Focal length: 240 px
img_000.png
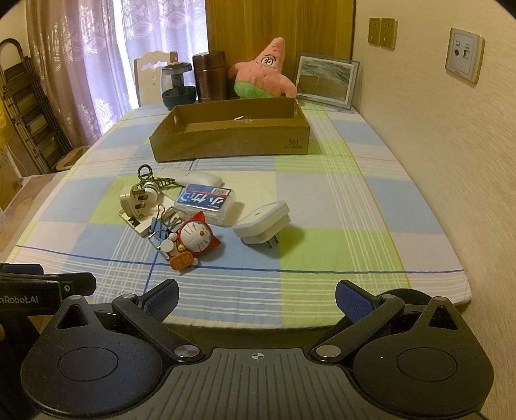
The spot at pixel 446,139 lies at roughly 305 millimetres from the camera.
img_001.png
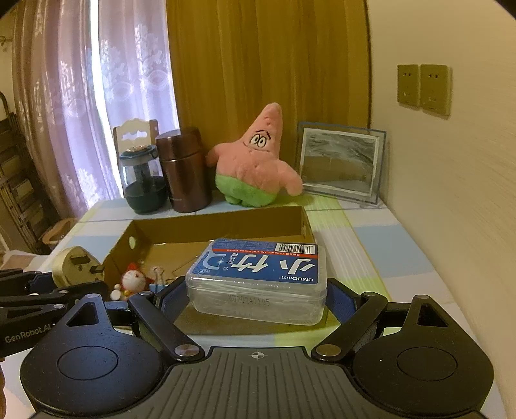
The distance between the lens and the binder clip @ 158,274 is 392 millimetres.
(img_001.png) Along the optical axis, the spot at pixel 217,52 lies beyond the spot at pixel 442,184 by 152 millimetres.
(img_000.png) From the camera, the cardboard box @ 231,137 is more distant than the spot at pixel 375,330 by 395 millimetres.
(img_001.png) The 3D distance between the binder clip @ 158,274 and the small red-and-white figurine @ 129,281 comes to 72 millimetres.
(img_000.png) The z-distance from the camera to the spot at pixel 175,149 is 476 millimetres.
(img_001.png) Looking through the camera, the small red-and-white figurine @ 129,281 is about 324 millimetres away.
